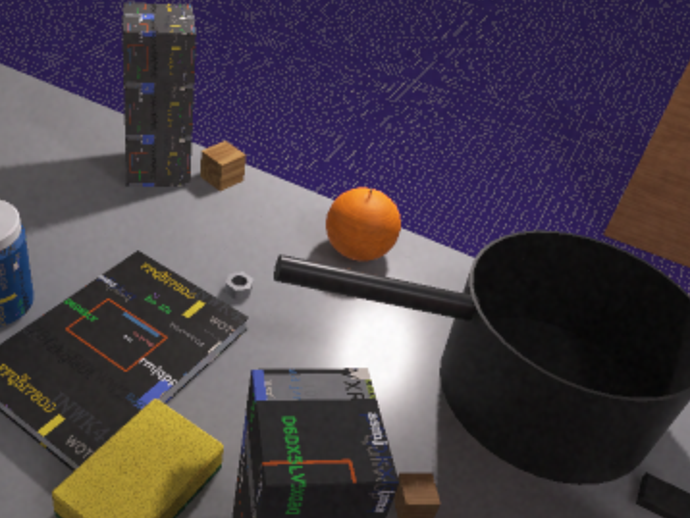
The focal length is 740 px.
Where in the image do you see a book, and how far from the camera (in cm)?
(105,357), 64.0 cm

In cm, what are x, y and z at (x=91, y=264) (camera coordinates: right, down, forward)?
(-26.6, 0.6, 74.9)

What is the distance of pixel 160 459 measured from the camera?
560 millimetres

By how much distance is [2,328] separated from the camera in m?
0.66

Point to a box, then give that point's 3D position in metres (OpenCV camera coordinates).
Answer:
(305,507), at (-0.021, 0.127, 0.382)

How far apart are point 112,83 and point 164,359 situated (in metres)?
1.96

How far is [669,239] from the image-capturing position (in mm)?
2079

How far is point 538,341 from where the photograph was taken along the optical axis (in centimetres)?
77.2

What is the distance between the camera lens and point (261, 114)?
2374 mm

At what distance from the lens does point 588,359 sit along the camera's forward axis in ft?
2.51

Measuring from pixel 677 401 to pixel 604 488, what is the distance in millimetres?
109

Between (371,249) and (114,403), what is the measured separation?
12.37 inches

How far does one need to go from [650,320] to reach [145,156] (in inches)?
21.70

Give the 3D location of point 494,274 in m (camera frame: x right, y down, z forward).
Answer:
(0.141, 0.014, 0.736)

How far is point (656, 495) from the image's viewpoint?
646mm

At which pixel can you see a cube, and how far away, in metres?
(417,497), 0.583 metres

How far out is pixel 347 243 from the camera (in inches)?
30.95
